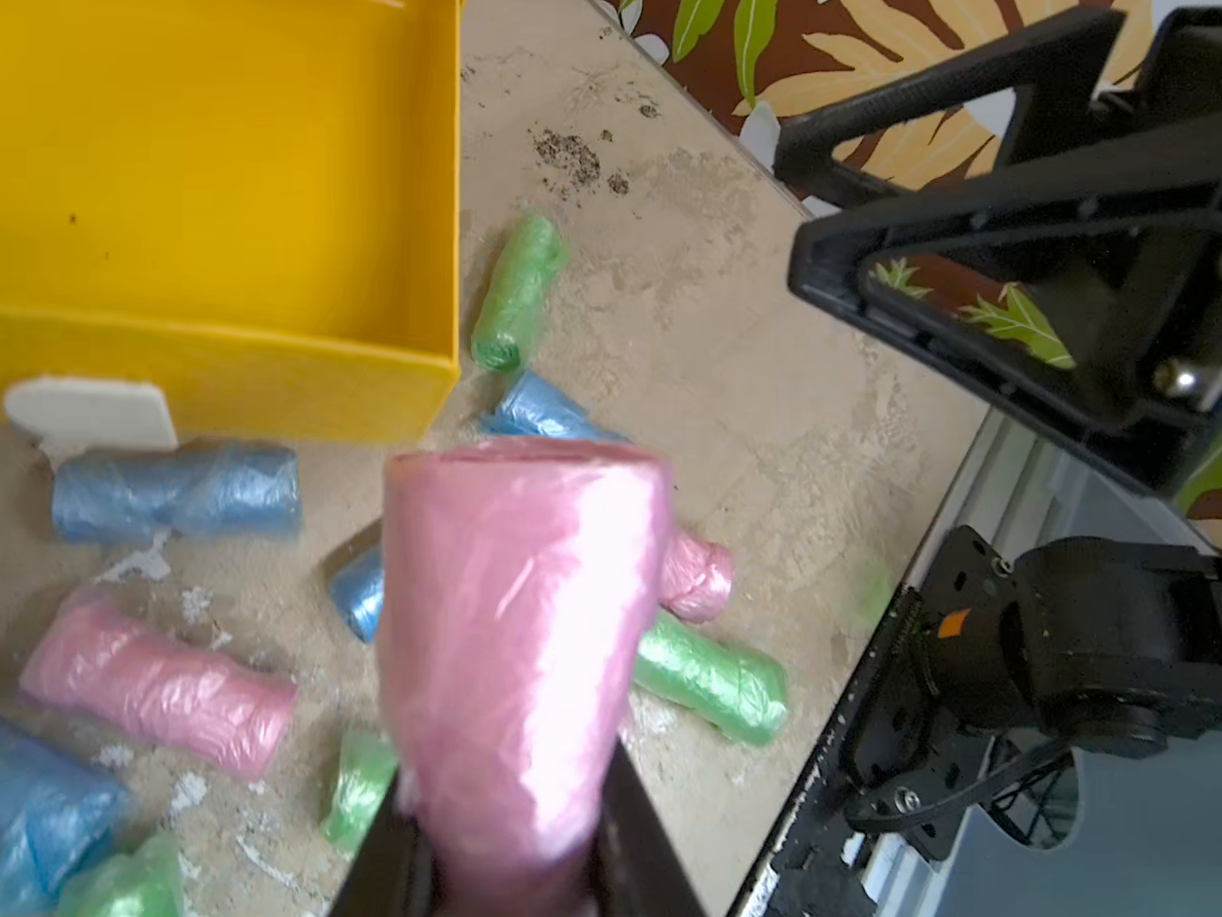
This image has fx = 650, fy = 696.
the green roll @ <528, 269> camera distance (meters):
0.42
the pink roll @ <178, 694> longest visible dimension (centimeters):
10
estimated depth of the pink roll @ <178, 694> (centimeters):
27
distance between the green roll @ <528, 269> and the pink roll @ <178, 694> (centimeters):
28
